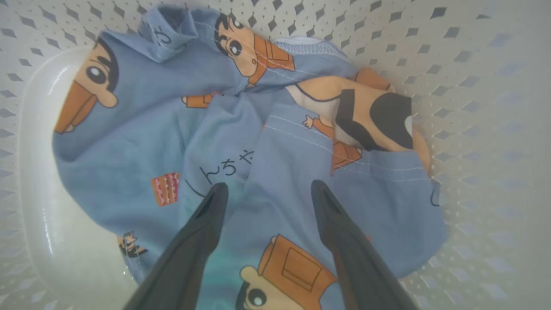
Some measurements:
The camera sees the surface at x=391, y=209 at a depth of 10.5 cm.
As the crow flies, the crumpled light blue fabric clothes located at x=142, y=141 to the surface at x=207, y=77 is 4.8 cm.
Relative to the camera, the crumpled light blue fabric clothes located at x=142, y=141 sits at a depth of 10.4 cm.
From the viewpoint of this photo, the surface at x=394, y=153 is 10.5 cm away.
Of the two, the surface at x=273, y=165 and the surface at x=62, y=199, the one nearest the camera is the surface at x=273, y=165.
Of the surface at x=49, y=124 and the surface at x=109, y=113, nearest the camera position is the surface at x=109, y=113.
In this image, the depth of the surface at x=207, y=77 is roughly 12.0 cm.
